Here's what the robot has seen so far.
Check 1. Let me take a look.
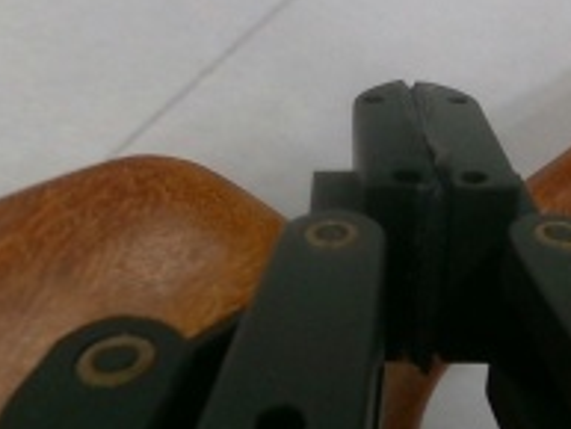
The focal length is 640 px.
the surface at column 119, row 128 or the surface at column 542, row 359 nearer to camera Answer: The surface at column 542, row 359.
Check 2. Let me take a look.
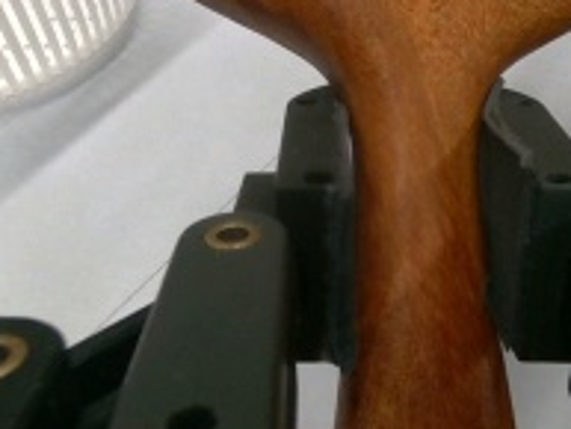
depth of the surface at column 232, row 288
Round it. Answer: 0.07 m.
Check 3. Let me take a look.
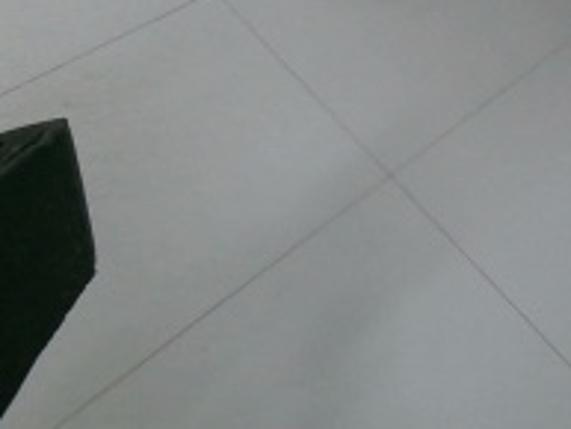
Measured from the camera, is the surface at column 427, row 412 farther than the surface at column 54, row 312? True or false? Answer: True.
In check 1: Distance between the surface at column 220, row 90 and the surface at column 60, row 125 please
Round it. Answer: 0.03 m.
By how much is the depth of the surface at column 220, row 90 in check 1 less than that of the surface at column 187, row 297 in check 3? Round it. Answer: 0.06 m.
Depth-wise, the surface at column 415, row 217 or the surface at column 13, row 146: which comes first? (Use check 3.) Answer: The surface at column 13, row 146.
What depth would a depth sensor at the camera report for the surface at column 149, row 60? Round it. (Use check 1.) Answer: 0.12 m.
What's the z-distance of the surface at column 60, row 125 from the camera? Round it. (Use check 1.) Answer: 0.12 m.
